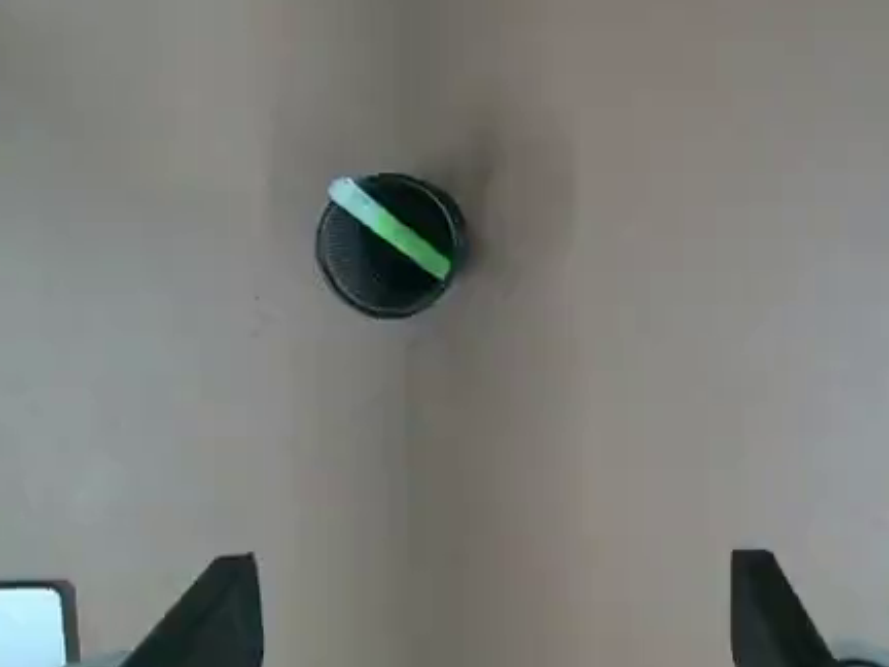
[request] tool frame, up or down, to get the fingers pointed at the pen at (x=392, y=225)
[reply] up
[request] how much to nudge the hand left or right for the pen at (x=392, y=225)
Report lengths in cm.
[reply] left 9.0
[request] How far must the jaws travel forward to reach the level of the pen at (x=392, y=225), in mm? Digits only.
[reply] 356
